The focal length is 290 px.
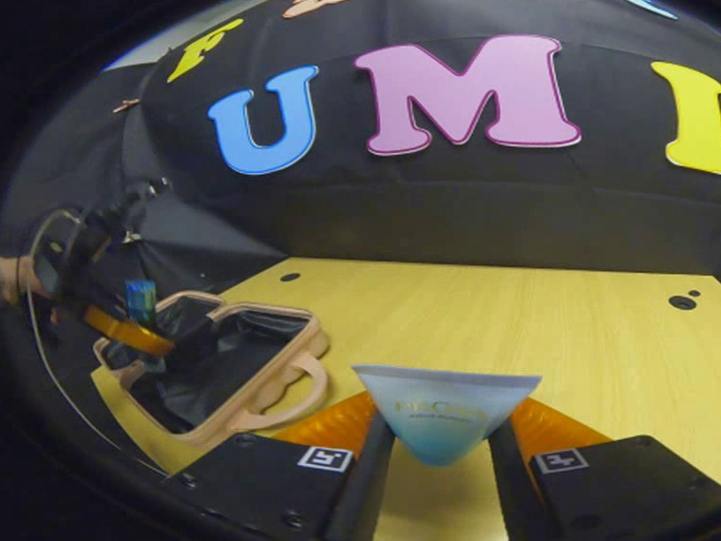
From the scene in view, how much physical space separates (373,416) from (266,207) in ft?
2.54

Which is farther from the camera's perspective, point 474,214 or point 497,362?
point 474,214

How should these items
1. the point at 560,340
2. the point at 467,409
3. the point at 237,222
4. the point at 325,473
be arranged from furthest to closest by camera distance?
the point at 237,222 > the point at 560,340 > the point at 467,409 > the point at 325,473

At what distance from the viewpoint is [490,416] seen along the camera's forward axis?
8.7cm

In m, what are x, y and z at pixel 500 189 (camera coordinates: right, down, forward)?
(0.243, -0.174, 0.462)

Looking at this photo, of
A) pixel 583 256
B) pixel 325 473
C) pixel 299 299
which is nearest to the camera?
pixel 325 473

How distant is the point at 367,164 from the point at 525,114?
0.33m

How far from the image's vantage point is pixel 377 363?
36.6cm

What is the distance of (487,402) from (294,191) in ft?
2.31

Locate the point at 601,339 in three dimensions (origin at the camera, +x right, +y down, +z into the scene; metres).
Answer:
(0.318, 0.104, 0.273)

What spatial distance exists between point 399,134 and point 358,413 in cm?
52.5

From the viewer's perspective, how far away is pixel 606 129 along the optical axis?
0.28 m

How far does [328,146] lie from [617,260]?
67.7cm

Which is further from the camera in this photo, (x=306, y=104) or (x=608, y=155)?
(x=306, y=104)

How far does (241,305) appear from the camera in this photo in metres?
0.46

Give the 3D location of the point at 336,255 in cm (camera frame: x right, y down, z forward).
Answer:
(-6.5, -4.6, 77.1)

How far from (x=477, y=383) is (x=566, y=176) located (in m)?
0.48

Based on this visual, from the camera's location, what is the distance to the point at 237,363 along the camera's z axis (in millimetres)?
387

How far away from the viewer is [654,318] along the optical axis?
0.26 meters

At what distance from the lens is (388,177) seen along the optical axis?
55.7 centimetres

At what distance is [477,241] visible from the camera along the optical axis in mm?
554

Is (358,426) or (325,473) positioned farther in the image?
(358,426)

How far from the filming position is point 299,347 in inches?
13.88
